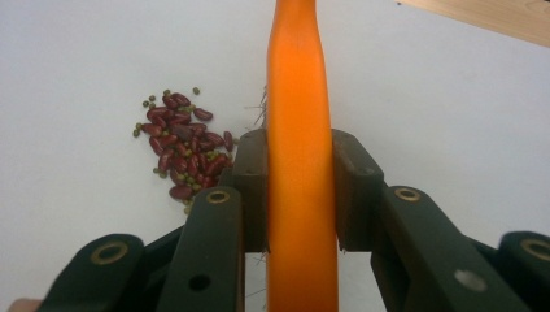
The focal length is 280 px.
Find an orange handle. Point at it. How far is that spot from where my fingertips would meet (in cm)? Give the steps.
Where the fingertips would meet: at (296, 172), depth ≈ 11.2 cm
Orange handle: at (302, 265), depth ≈ 8.0 cm
Ahead = object depth - fingertip depth = 8.0 - 11.2 = -3.2 cm
Right of the fingertips ≈ -0.1 cm
Down from the fingertips ≈ 2.5 cm
Distance = √(ahead² + right² + down²) = √((-3.2)² + (-0.1)² + 2.5²) = 4.1 cm
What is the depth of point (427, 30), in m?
0.26
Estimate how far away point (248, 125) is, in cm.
21.1
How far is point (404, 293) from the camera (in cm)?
6.4
